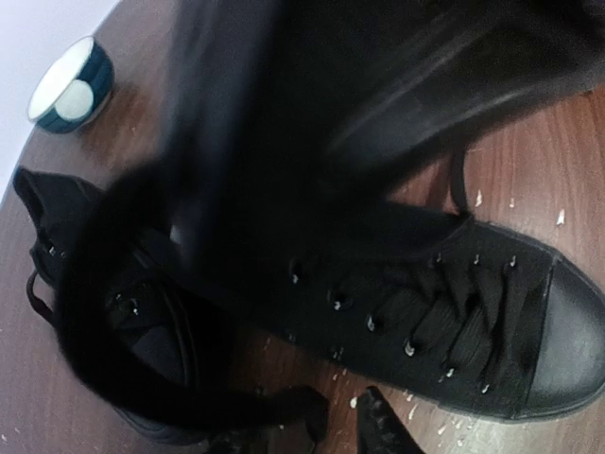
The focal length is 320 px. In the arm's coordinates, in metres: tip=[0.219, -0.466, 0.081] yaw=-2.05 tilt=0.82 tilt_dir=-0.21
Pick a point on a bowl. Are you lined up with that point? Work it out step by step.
Bowl: pixel (72, 92)
Spot straight below the gripper: (348, 383)
Error right in the image ~ -0.236 m
Error up in the image ~ 0.223 m
Image right, in the arm's axes = (cos(yaw), sin(yaw)) = (cos(-2.05), sin(-2.05)) = (-0.461, -0.887)
Image up, in the arm's axes = (-sin(yaw), cos(yaw)) = (0.887, -0.461)
Move = error right * image right + error up * image up = -0.236 * (-0.461, -0.887) + 0.223 * (0.887, -0.461) = (0.307, 0.107) m
New position = tip + move = (0.219, -0.466) + (0.307, 0.107) = (0.526, -0.359) m
Length of the move = sqrt(0.307**2 + 0.107**2) = 0.325 m
Lined up (within 0.02 m)? 0.325 >= 0.02, so no
